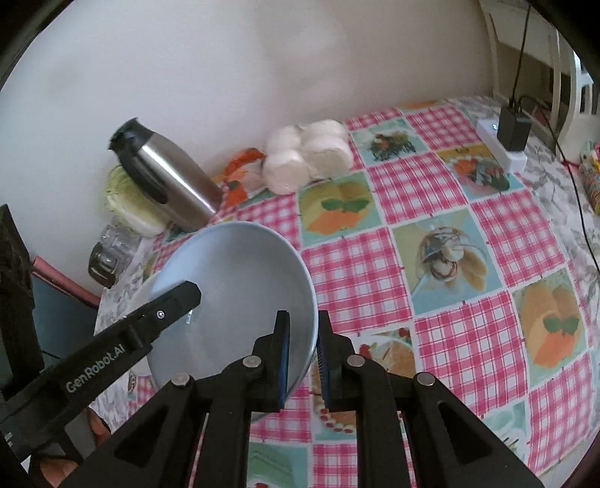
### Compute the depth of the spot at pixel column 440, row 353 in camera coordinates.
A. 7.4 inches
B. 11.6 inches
A.

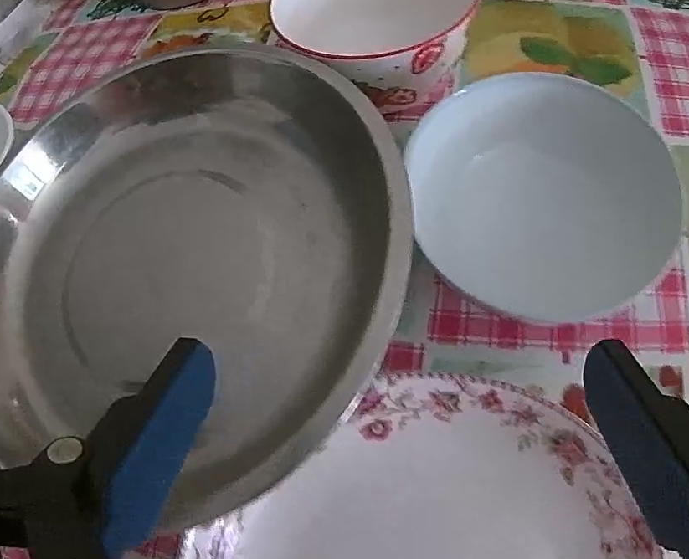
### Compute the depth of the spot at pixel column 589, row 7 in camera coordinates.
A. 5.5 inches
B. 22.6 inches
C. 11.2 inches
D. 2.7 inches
C.

